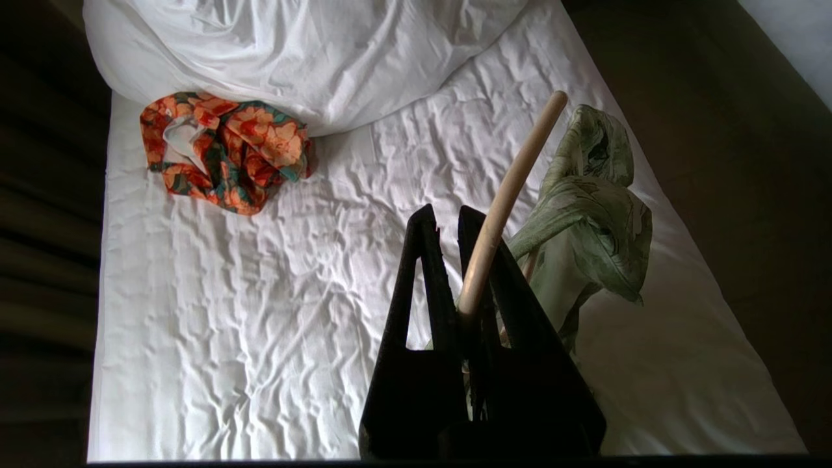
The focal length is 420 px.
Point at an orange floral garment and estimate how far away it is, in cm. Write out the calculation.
Pixel: (252, 145)
Opposite edges: (216, 204), (232, 101)
Span in pixels = sqrt((232 - 216)^2 + (204 - 101)^2) = 104 px
Real span ≈ 22.2 cm
Depth = focal length * real span / span in pixels = 420 * 22.2 / 104 = 89.7 cm
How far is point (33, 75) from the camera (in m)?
1.503
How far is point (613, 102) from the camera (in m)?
0.828
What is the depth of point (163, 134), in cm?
96.2
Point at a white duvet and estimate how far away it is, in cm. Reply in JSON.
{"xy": [247, 298], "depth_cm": 83.2}
